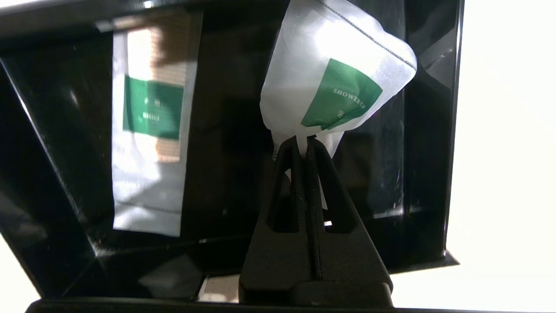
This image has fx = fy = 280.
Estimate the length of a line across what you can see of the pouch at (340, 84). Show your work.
Actual span ≈ 5.3 cm
Opposite edges: (269, 64), (388, 99)
Span in pixels = √((388 − 269)² + (99 − 64)²) = 124 px
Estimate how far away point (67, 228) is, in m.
0.159
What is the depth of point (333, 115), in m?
0.113
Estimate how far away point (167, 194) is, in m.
0.161
